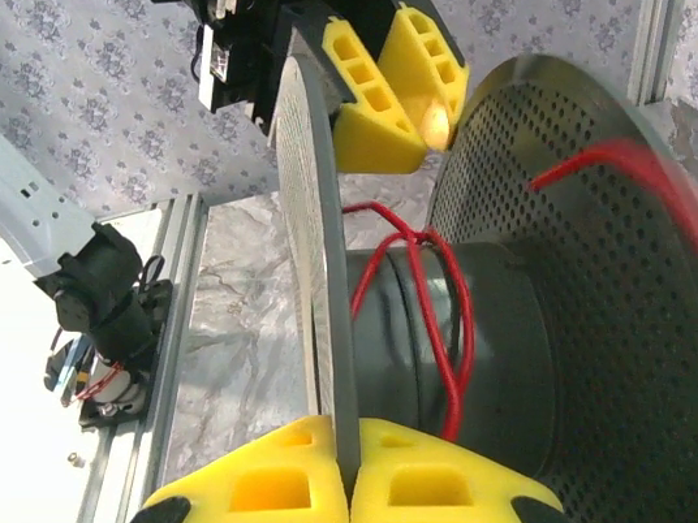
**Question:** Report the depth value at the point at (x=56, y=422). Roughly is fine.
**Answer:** About 519mm.

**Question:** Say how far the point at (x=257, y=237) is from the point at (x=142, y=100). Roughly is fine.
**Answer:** The distance is about 260mm.

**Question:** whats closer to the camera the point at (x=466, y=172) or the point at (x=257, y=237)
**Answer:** The point at (x=466, y=172) is closer.

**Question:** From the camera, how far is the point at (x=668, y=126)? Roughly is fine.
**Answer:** Its depth is about 692mm.

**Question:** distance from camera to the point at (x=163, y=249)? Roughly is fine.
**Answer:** Looks like 715mm.

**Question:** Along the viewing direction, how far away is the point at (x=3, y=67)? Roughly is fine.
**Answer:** Roughly 660mm.

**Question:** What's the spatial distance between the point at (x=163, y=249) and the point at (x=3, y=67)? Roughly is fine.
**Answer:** It comes to 317mm.

